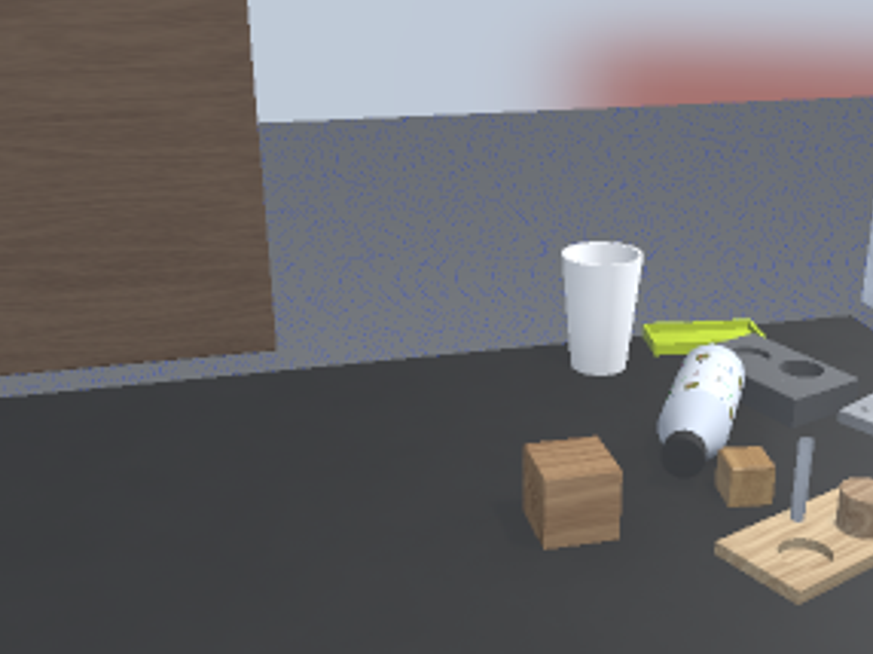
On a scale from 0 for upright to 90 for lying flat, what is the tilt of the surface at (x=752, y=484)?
roughly 2°
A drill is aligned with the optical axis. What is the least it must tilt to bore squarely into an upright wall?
roughly 21°
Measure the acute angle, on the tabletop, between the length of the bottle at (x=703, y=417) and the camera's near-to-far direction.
roughly 21°
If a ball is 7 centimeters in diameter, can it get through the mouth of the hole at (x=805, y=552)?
no
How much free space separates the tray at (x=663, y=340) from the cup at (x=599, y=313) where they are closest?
roughly 3 centimeters
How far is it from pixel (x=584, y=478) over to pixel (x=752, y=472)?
roughly 12 centimeters
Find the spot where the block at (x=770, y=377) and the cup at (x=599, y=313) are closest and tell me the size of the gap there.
roughly 5 centimeters
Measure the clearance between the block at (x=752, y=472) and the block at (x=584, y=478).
roughly 8 centimeters
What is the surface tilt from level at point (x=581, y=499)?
roughly 90°
